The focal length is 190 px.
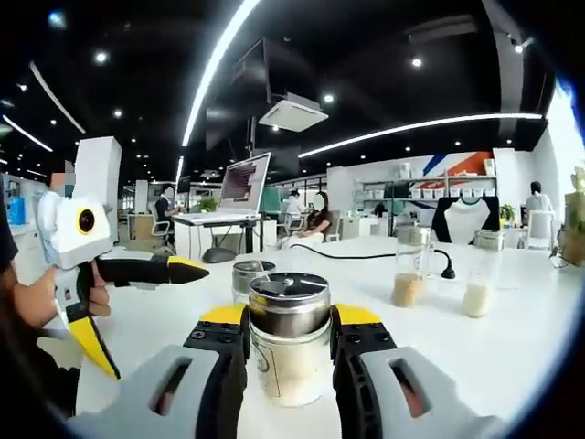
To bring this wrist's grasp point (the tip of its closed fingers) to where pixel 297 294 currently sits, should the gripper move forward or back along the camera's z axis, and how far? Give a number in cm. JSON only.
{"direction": "back", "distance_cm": 4.1}

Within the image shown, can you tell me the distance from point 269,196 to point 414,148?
469.3 cm

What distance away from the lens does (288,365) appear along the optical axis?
0.08m

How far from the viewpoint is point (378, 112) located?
3140 mm

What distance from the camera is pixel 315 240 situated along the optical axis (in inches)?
88.84

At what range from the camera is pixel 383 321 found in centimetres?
20.5

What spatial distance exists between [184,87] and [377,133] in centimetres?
381.5

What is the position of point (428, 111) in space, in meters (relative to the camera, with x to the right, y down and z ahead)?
(2.693, -2.112, 2.617)

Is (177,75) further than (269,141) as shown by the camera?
No

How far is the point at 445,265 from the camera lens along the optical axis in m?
0.39

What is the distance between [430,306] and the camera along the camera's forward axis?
0.21m

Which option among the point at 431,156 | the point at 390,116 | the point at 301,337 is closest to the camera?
the point at 301,337

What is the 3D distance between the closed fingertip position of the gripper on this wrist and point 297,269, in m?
0.33

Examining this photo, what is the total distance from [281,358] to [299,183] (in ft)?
19.39

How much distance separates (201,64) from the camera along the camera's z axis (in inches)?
73.49

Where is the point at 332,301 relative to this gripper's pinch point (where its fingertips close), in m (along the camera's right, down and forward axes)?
(0.053, 0.073, 0.150)

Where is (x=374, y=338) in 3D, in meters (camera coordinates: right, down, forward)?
(0.034, 0.049, 0.062)

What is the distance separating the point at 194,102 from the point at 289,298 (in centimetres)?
323.0

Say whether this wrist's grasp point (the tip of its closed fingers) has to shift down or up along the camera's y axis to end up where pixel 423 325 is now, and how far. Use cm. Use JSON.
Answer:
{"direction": "down", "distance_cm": 8.1}

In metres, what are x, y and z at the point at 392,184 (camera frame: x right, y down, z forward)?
(2.022, -0.687, 3.418)

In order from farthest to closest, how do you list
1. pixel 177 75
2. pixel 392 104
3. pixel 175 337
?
pixel 392 104 > pixel 177 75 > pixel 175 337

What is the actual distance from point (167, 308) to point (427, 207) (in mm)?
5132

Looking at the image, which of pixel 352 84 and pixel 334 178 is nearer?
pixel 352 84

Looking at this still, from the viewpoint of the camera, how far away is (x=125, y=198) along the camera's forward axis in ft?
15.83

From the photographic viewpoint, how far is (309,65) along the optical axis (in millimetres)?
2098

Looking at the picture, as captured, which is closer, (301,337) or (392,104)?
(301,337)

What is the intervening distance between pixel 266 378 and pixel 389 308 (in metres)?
0.22
